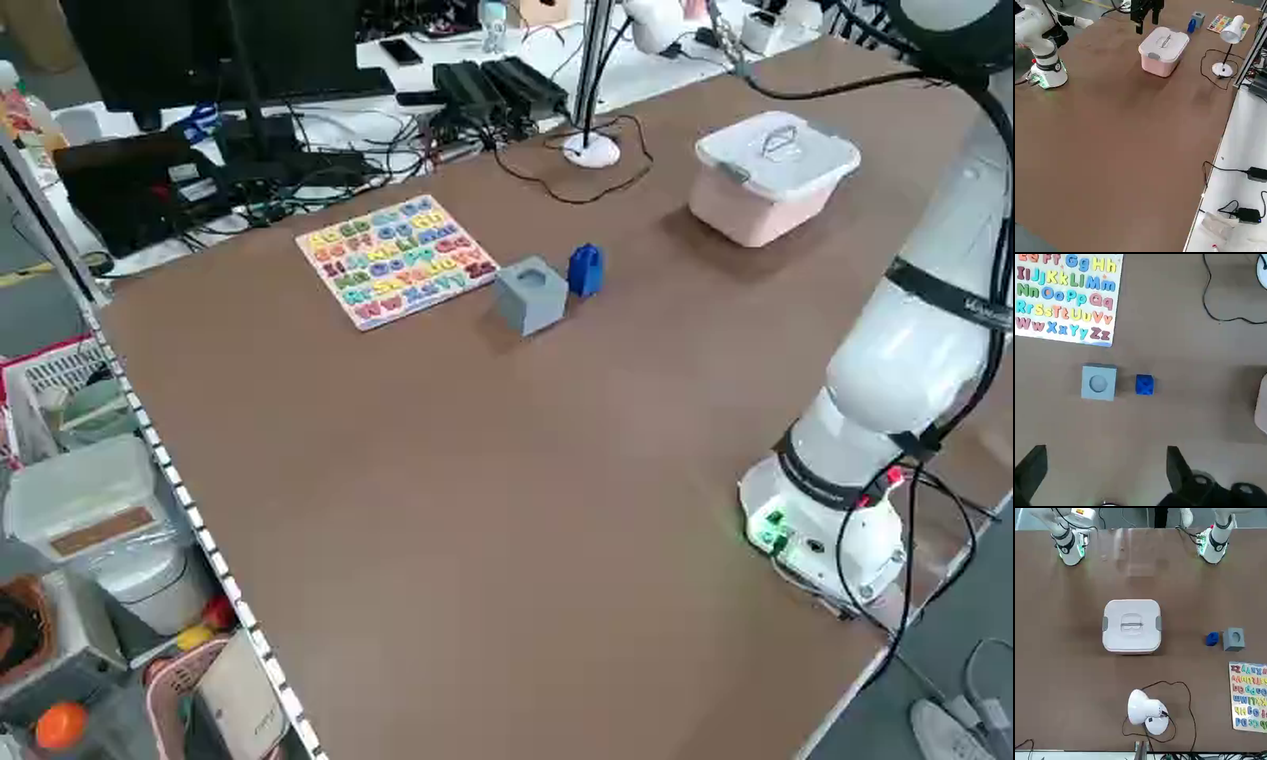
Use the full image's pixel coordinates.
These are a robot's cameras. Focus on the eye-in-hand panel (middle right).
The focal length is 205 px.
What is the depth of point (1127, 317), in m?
0.588
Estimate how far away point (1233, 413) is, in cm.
64.5
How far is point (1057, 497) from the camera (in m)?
0.726
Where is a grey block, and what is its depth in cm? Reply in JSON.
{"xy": [1099, 381], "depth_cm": 55.9}
